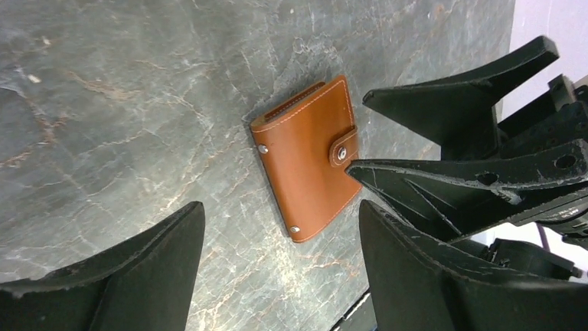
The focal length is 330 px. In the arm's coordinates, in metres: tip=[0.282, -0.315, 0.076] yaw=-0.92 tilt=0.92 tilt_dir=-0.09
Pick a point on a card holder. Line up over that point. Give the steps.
Card holder: pixel (305, 136)
Going straight down, the gripper lands at: (207, 175)
Offset right in the picture ≈ 0.064 m
Offset up in the picture ≈ 0.018 m
Picture right, in the arm's axes = (cos(yaw), sin(yaw)) = (cos(-0.92), sin(-0.92)) = (0.606, -0.796)
Picture up, in the arm's axes = (-sin(yaw), cos(yaw)) = (0.796, 0.606)
Move = offset right * picture right + offset up * picture up = 0.064 * (0.606, -0.796) + 0.018 * (0.796, 0.606) = (0.053, -0.040) m
Target = tip + move = (0.282, -0.315) + (0.053, -0.040) = (0.335, -0.355) m
Distance to move = sqrt(0.053^2 + (-0.040)^2) = 0.066 m
Lined up before moving (within 0.02 m)? 0.066 >= 0.02, so no
